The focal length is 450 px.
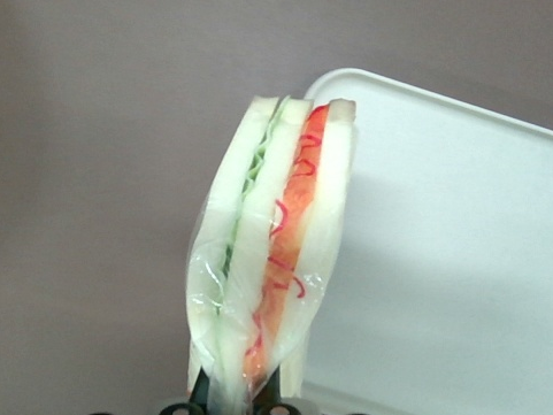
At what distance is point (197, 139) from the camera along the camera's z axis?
34.9cm

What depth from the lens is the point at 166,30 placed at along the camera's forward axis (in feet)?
1.119

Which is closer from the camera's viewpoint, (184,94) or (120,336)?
(184,94)

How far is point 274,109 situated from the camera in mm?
189

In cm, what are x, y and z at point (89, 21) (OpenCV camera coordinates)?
(-14.1, -14.0, 34.4)

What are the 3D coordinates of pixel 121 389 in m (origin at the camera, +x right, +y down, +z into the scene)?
(-0.135, 0.158, 0.378)

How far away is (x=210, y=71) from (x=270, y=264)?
0.233m

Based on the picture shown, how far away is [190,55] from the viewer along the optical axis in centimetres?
34.2

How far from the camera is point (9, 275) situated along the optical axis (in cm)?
37.2

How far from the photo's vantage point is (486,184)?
0.337 meters

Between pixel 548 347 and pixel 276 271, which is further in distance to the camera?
pixel 548 347

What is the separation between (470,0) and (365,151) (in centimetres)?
12.8

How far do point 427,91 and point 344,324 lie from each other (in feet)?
0.623

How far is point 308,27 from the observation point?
1.097ft

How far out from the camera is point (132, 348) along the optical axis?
37.3 centimetres

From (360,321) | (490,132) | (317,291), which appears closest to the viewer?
(317,291)

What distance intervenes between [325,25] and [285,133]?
18.8 cm

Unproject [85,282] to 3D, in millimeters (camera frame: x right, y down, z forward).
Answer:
(-159, 63, 368)

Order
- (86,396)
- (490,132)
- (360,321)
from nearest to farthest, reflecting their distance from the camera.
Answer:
(490,132)
(360,321)
(86,396)

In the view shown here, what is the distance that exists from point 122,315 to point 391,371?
22.9cm

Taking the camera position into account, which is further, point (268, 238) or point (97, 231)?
point (97, 231)

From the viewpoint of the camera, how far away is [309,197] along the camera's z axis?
0.163 m

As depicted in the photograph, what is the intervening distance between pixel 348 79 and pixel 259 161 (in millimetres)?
187
